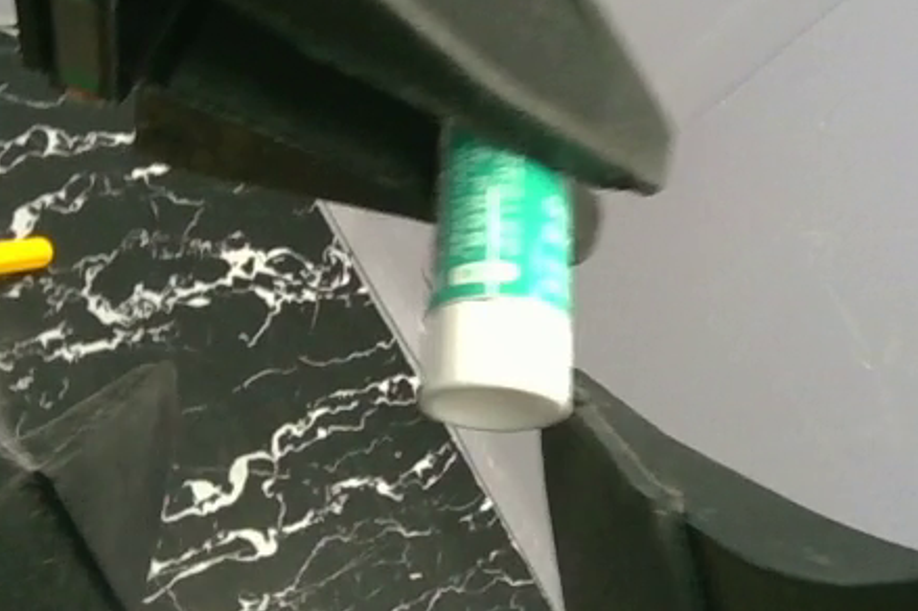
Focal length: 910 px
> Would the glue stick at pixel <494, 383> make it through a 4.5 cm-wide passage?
Yep.
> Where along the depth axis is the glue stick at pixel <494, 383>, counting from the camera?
I'd estimate 112 mm.
